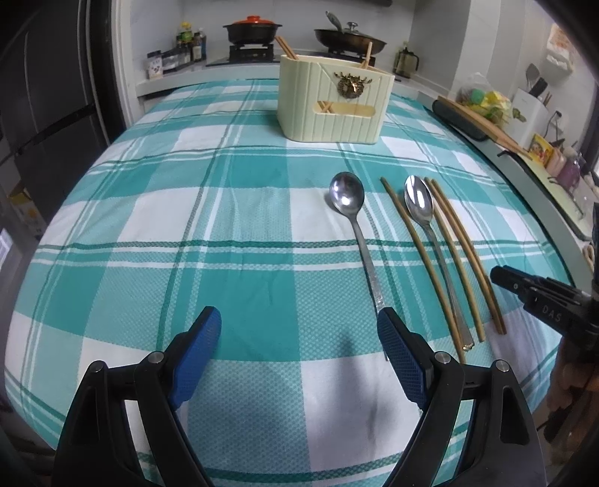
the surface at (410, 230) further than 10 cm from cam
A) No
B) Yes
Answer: B) Yes
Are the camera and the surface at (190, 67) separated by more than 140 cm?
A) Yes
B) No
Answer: B) No
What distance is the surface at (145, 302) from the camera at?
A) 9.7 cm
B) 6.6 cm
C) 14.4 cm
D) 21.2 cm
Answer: C) 14.4 cm
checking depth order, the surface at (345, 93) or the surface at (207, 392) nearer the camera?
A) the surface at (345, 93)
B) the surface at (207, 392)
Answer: B) the surface at (207, 392)
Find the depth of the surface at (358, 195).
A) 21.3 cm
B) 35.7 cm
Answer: A) 21.3 cm
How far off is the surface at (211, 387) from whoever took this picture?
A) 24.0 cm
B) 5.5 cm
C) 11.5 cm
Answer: C) 11.5 cm
